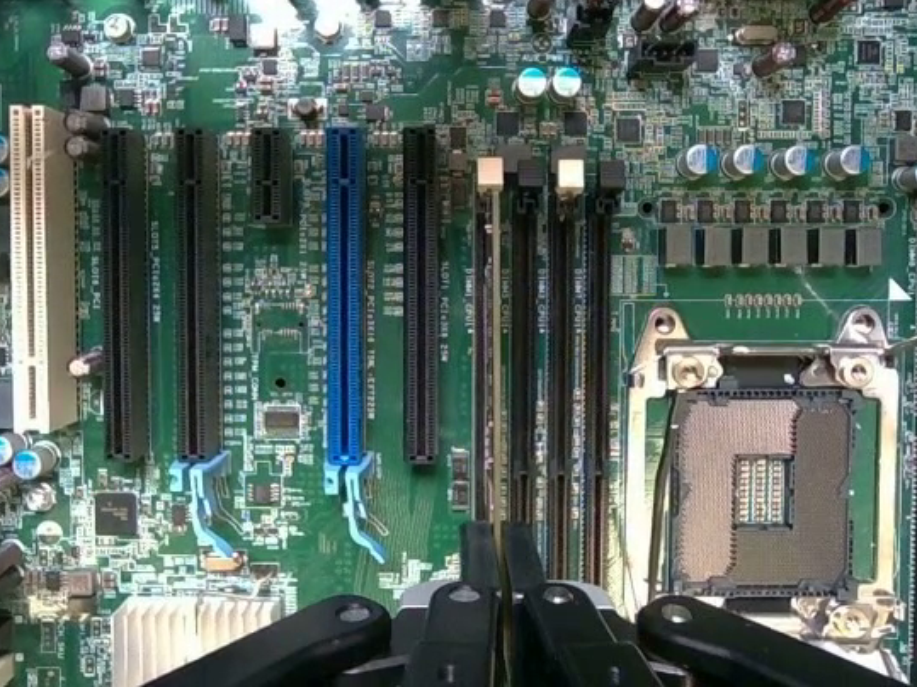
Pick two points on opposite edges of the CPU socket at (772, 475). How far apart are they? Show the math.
Physical span ≈ 7.8 cm
Edges: (624, 473), (898, 477)
Apparent span = sqrt((898 - 624)^2 + (477 - 473)^2) = 274 px
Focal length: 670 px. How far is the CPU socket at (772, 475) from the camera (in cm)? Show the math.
Depth = focal length * physical span / apparent span = 670 * 7.8 / 274 = 19.1 cm
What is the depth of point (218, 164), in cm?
18.7
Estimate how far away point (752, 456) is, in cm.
18.7
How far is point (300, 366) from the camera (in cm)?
18.8
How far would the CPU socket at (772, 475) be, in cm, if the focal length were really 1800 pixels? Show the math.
Depth = focal length * physical span / apparent span = 1800 * 7.8 / 274 = 51.2 cm
